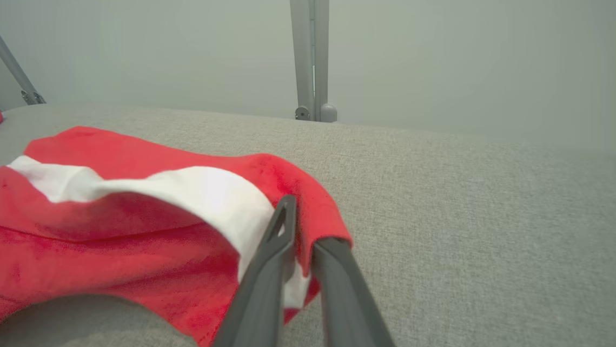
the spot at (112, 247) distance from lens = 6 inches
the spot at (318, 145) distance from lens = 11 inches
the spot at (388, 164) distance from lens = 10 inches
the spot at (203, 340) distance from lens = 5 inches
the spot at (562, 304) distance from lens = 6 inches
the spot at (172, 292) distance from lens = 6 inches
the spot at (57, 72) z-depth = 28 inches
